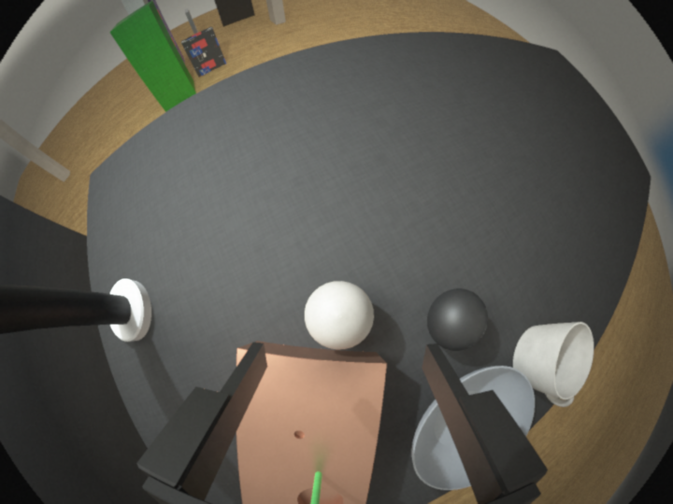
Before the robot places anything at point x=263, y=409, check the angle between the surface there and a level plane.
~0 degrees
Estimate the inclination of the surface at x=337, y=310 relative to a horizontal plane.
~9 degrees
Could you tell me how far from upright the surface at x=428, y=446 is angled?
~51 degrees
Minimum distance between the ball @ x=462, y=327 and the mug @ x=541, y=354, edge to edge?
~9.2 centimetres
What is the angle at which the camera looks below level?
~76 degrees
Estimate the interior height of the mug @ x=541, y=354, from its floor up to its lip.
~8.0 centimetres
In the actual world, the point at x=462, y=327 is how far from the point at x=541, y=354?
~13.3 centimetres
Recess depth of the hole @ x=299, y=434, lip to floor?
~0.6 centimetres
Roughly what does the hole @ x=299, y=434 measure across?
~1.0 centimetres
